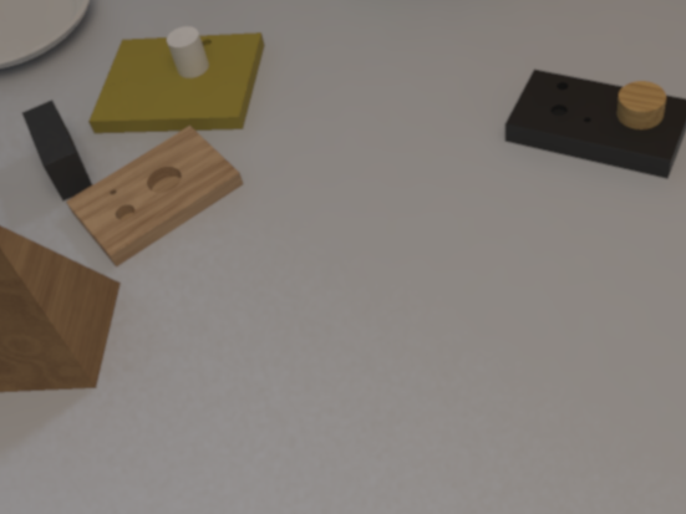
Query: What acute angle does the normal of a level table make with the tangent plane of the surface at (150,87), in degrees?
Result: 90
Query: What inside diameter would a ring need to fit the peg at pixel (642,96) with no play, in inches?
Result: 1.1
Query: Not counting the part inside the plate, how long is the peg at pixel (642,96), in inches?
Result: 0.6
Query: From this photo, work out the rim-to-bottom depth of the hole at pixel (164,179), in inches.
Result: 0.4
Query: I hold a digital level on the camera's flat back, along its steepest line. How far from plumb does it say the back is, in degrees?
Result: 51
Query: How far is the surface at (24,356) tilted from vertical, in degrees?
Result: 0
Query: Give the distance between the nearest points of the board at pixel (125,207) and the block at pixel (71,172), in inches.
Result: 0.4
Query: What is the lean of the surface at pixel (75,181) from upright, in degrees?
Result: 0
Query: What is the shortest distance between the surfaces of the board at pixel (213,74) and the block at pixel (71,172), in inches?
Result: 0.6
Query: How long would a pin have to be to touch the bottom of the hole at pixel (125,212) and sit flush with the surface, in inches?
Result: 0.3
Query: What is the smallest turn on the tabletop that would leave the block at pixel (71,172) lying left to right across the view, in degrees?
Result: 64
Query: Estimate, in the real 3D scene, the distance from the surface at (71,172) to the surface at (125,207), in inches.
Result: 1.9
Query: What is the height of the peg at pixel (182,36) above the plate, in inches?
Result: 1.1
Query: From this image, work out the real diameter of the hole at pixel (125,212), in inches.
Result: 0.5
